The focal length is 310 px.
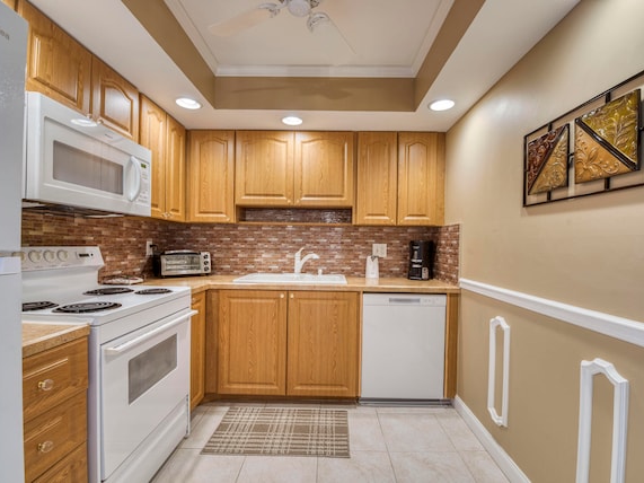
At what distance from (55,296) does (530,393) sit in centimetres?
234

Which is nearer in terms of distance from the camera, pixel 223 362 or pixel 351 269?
pixel 223 362

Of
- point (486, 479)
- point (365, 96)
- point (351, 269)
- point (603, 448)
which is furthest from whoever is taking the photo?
point (351, 269)

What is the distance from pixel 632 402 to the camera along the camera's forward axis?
965 millimetres

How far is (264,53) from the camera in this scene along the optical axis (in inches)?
78.8

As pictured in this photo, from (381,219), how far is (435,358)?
113 cm

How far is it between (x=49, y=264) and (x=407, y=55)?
92.5 inches

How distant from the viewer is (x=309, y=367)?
2.30m

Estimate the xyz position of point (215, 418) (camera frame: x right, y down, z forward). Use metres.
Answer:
(-0.73, 1.21, 2.15)

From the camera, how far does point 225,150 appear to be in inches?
102

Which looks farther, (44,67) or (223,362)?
(223,362)

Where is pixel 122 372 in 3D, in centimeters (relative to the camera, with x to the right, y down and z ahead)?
(-83, 55, 130)

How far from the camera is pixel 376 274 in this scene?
2.73m

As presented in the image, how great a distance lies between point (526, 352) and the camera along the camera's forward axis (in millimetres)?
1496

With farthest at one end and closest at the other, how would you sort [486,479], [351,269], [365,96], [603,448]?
[351,269] → [365,96] → [486,479] → [603,448]

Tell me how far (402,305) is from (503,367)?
74cm

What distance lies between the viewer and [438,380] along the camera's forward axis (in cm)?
229

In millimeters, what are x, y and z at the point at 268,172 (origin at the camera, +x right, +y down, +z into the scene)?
(-439, -576, 2593)

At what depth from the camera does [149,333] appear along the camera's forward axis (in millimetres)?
1448

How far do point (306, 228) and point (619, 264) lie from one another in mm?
2152

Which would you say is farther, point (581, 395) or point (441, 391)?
point (441, 391)

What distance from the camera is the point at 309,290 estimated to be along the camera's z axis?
2.30 meters

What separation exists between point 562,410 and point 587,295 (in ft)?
1.64
